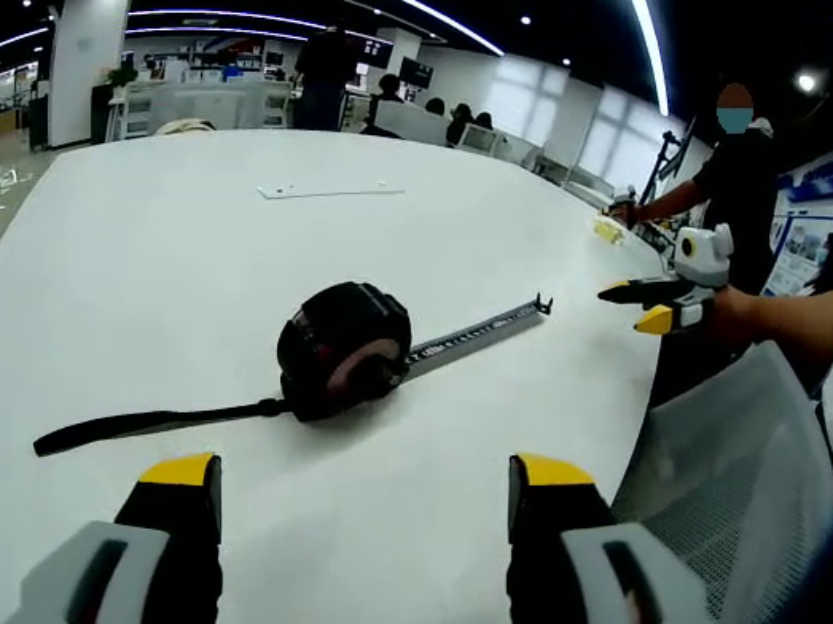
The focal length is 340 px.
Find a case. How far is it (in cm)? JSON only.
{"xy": [344, 351], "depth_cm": 18.0}
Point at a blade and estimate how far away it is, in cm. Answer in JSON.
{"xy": [478, 330], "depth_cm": 32.8}
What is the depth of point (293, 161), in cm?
68.0
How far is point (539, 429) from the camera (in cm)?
25.2
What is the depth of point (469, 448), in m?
0.224
